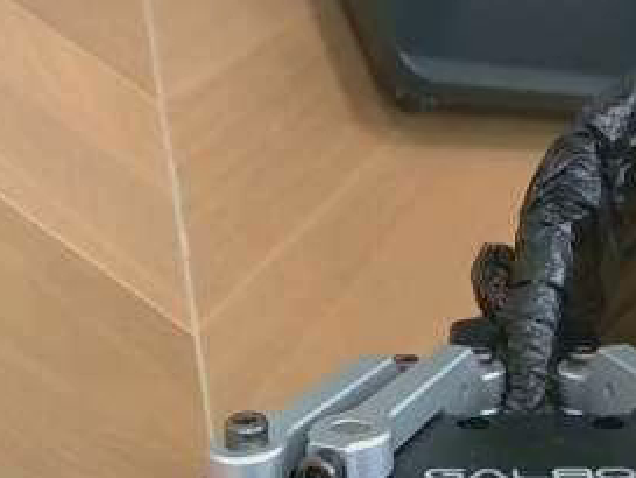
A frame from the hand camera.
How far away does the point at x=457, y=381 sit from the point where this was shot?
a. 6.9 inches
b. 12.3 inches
a. 6.9 inches
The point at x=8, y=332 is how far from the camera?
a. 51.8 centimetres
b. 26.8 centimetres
a. 51.8 centimetres
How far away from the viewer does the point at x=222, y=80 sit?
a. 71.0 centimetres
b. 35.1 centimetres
a. 71.0 centimetres
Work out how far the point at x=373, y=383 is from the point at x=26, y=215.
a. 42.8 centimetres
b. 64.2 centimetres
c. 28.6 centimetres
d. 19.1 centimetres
a. 42.8 centimetres
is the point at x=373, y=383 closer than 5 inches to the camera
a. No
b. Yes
a. No
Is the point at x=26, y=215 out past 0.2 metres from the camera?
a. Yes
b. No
a. Yes
